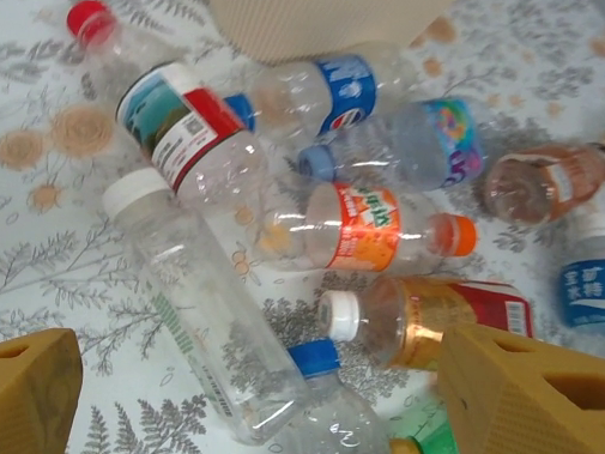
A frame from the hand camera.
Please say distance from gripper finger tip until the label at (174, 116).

20.5 centimetres

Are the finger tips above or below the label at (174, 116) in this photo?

below

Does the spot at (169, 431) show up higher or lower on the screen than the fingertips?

lower

